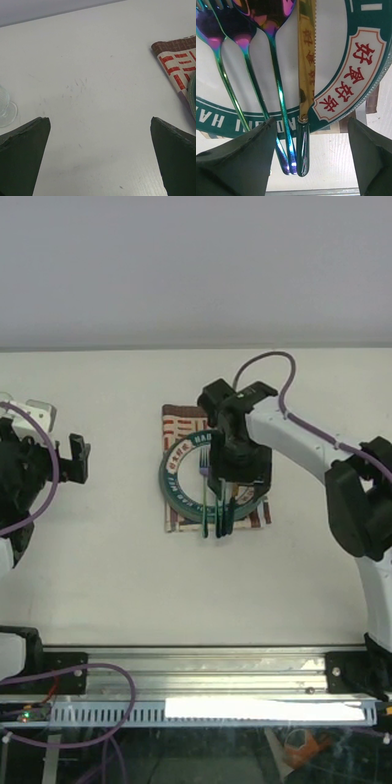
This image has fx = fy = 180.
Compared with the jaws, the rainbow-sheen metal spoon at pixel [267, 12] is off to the left.
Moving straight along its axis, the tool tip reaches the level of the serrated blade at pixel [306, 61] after 2 centimeters.
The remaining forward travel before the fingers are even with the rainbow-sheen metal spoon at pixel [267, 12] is 3 centimeters.
